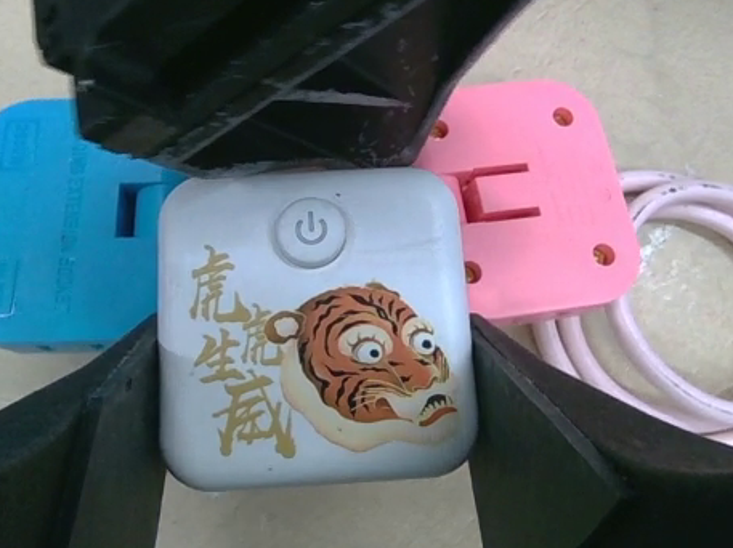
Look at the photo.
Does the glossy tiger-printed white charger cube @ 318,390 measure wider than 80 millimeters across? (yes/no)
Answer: No.
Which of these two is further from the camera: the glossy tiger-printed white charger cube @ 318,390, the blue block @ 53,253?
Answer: blue block
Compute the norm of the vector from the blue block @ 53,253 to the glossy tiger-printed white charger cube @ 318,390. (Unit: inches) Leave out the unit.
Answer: 3.2
